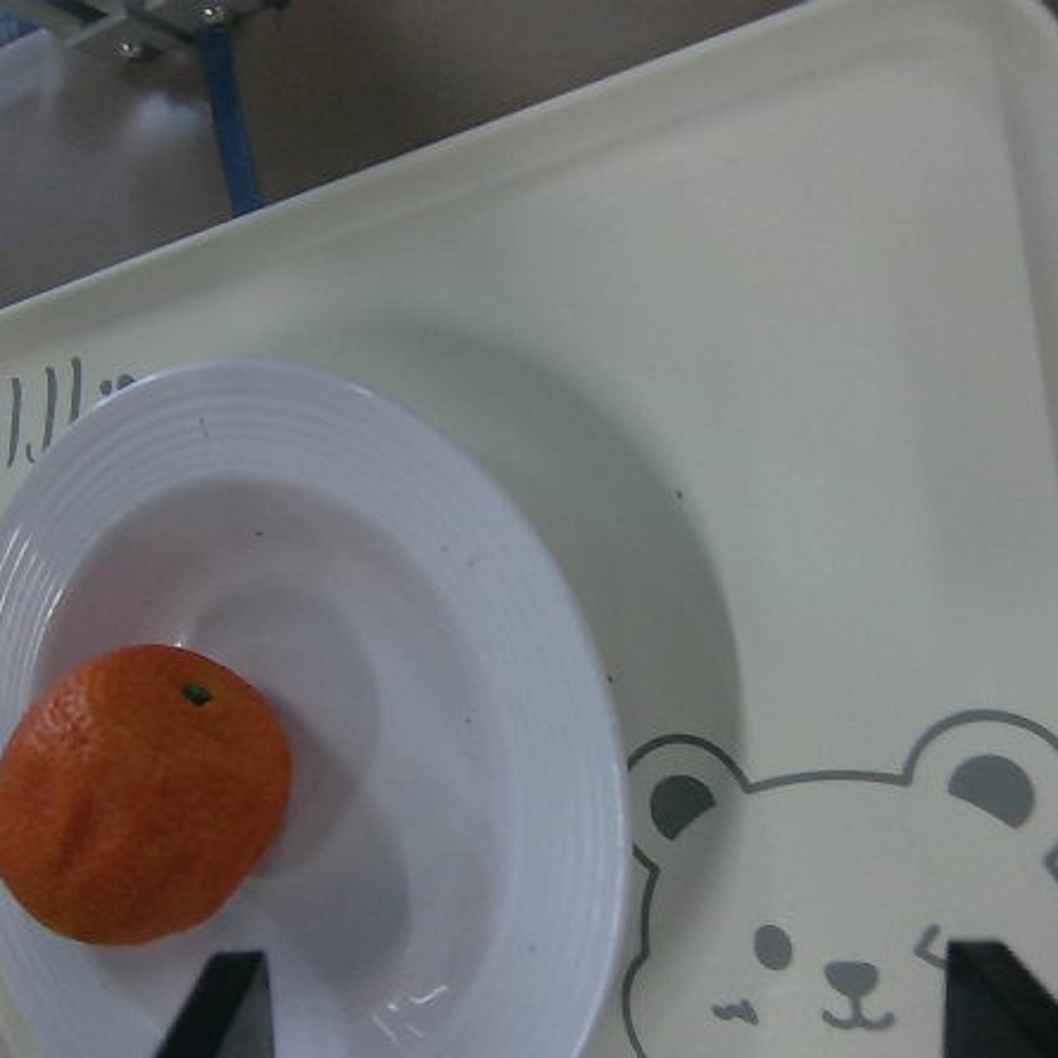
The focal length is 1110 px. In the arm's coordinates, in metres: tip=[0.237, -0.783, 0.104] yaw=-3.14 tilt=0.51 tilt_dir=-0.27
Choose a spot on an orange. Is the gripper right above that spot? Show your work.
Orange: pixel (141, 790)
Going straight down, the gripper lands at: (790, 828)
Gap right in the picture: about -0.141 m
Gap up in the picture: about 0.009 m
Picture right, in the arm's axes = (cos(yaw), sin(yaw)) = (cos(-3.14), sin(-3.14)) = (-1.000, -0.002)
Picture up, in the arm's axes = (-sin(yaw), cos(yaw)) = (0.002, -1.000)
Move = gap right * picture right + gap up * picture up = -0.141 * (-1.000, -0.002) + 0.009 * (0.002, -1.000) = (0.141, -0.009) m
New position = tip + move = (0.237, -0.783) + (0.141, -0.009) = (0.378, -0.792) m
Distance to move = sqrt(0.141^2 + (-0.009)^2) = 0.141 m
Lined up (within 0.02 m)? 0.141 >= 0.02, so no
